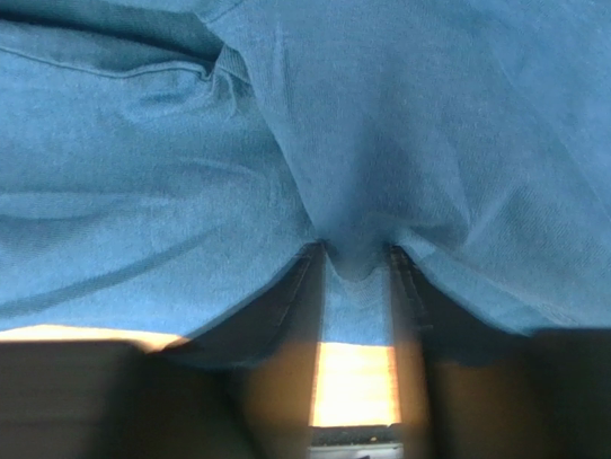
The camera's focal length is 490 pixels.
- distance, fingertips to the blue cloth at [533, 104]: 7.0 centimetres
